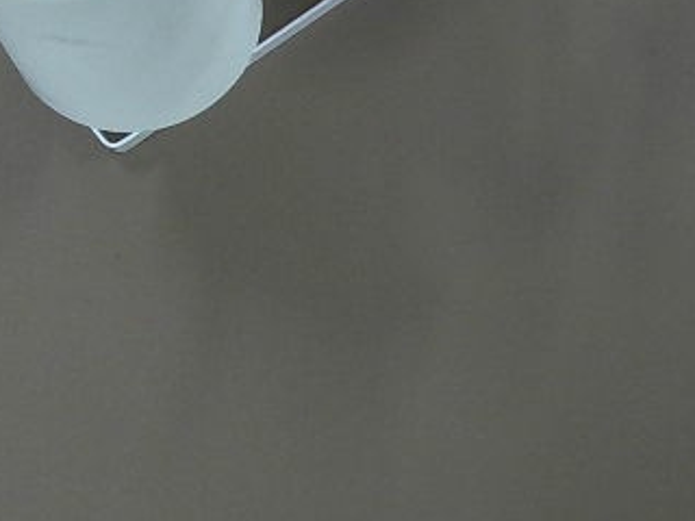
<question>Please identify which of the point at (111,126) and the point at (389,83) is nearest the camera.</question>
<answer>point at (111,126)</answer>
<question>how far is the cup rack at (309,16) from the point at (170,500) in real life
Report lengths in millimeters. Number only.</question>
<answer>188</answer>
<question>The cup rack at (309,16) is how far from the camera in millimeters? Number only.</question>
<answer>387</answer>
